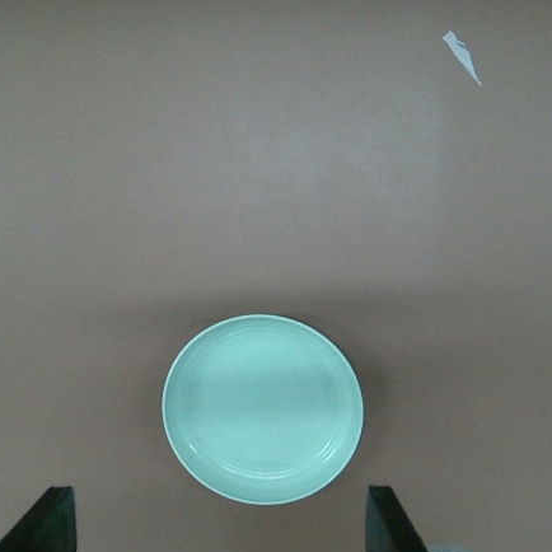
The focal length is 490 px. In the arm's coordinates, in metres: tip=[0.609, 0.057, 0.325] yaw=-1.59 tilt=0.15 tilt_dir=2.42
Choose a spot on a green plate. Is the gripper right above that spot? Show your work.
Green plate: pixel (262, 401)
Going straight down, the gripper lands at: (276, 305)
Gap right in the picture: about -0.014 m
Gap up in the picture: about -0.097 m
Picture right, in the arm's axes = (cos(yaw), sin(yaw)) = (cos(-1.59), sin(-1.59)) = (-0.019, -1.000)
Picture up, in the arm's axes = (-sin(yaw), cos(yaw)) = (1.000, -0.019)
Move = gap right * picture right + gap up * picture up = -0.014 * (-0.019, -1.000) + (-0.097) * (1.000, -0.019) = (-0.097, 0.016) m
Target = tip + move = (0.609, 0.057) + (-0.097, 0.016) = (0.512, 0.073) m
Distance to move = sqrt((-0.097)^2 + 0.016^2) = 0.098 m
Lined up (within 0.02 m)? 0.098 >= 0.02, so no
